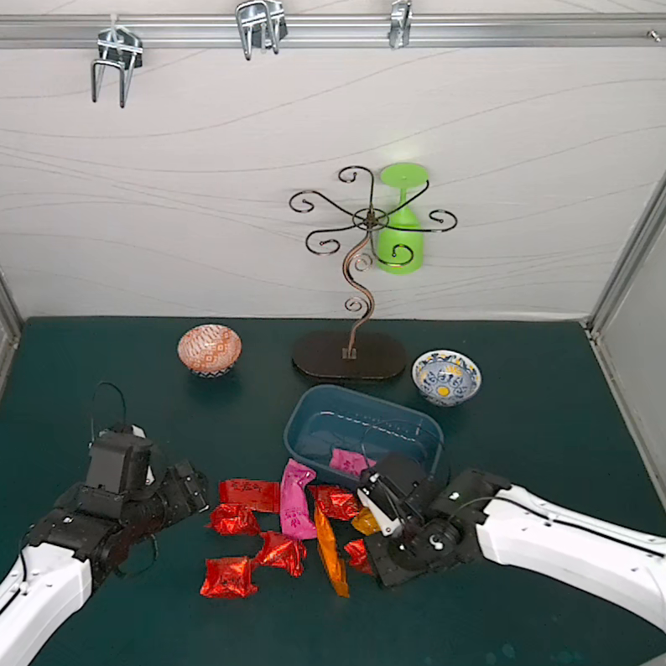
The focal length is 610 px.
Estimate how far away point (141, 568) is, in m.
0.697
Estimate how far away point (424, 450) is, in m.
1.039
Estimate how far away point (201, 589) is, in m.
0.880
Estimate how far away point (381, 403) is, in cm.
105.1
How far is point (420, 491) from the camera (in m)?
0.669
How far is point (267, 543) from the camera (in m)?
0.906
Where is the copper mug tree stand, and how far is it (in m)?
(348, 355), 1.171 m
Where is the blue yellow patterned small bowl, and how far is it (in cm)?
(451, 377), 113.5 cm
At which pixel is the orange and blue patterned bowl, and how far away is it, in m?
(209, 349), 1.177 m
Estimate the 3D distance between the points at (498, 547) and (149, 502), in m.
0.391
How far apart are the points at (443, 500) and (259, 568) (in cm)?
36.9
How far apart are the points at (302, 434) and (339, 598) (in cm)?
28.1
